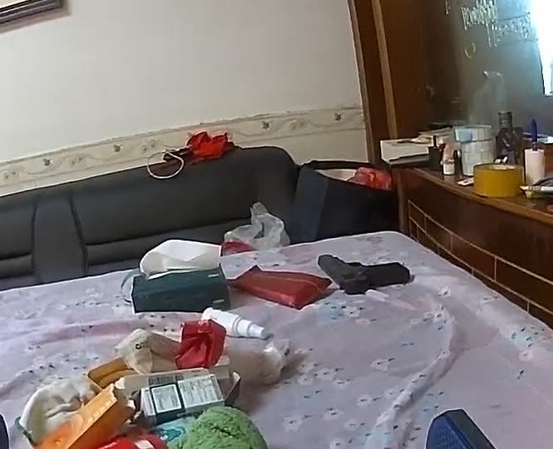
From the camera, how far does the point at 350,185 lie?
1594 mm

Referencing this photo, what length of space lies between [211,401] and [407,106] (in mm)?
1313

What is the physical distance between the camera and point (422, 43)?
1.513 meters

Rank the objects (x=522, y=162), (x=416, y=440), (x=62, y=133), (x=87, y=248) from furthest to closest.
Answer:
1. (x=62, y=133)
2. (x=87, y=248)
3. (x=522, y=162)
4. (x=416, y=440)

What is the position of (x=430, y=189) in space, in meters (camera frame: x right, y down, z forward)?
(0.404, -0.094, 1.294)

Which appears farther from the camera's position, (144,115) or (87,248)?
(144,115)

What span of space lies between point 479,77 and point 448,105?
0.216m

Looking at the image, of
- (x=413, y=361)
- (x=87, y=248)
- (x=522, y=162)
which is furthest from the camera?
(x=87, y=248)

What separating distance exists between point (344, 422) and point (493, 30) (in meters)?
1.056

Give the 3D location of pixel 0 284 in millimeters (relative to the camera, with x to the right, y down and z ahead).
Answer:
(-1015, 209, 1672)

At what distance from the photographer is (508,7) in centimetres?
102.9

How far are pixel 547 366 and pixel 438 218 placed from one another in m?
0.773

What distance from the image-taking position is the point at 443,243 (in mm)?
1212

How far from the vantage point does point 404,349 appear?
588mm

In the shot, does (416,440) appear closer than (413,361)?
Yes

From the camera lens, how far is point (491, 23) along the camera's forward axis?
3.683ft

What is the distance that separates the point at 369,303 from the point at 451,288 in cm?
13.2

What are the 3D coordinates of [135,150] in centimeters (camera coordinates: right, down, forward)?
(-56.0, -30.0, 197.1)

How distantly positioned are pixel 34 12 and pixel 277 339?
1804mm

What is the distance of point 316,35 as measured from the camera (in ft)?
6.534

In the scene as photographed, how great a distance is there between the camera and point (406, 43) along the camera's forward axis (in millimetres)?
1514

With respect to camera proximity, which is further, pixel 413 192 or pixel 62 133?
pixel 62 133

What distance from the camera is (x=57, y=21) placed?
181.6 centimetres
